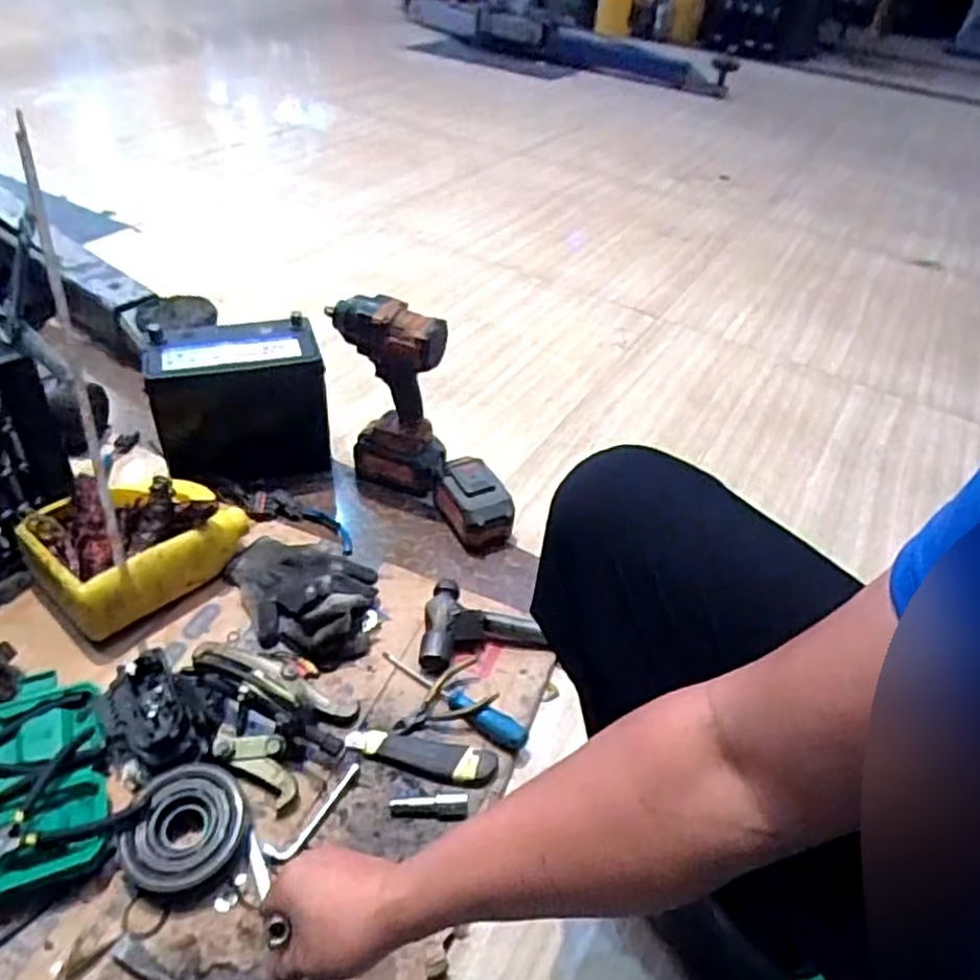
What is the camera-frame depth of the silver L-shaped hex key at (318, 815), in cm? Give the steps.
Opposite edges: (264, 856), (360, 768)
Physical size across the line of sight ≈ 12.8 cm
Apparent size = √((360 - 264)² + (856 - 768)²) = 130 px
Focal length ≈ 730 px
Depth = focal length · physical size / apparent size = 730 · 12.8 / 130 = 71.9 cm
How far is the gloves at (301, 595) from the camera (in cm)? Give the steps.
Opposite edges: (226, 575), (377, 575)
Physical size across the line of sight ≈ 18.2 cm
Apparent size = 377 - 226 = 151 px
Depth = focal length · physical size / apparent size = 730 · 18.2 / 151 = 88.0 cm
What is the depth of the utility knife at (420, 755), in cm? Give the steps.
Opposite edges: (344, 739), (496, 773)
Physical size across the line of sight ≈ 16.2 cm
Apparent size = √((496 - 344)² + (773 - 739)²) = 156 px
Depth = focal length · physical size / apparent size = 730 · 16.2 / 156 = 75.8 cm
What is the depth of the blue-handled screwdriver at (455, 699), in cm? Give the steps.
Opposite edges: (383, 657), (526, 745)
Physical size across the line of sight ≈ 18.6 cm
Apparent size = √((526 - 383)² + (745 - 657)²) = 168 px
Depth = focal length · physical size / apparent size = 730 · 18.6 / 168 = 80.8 cm
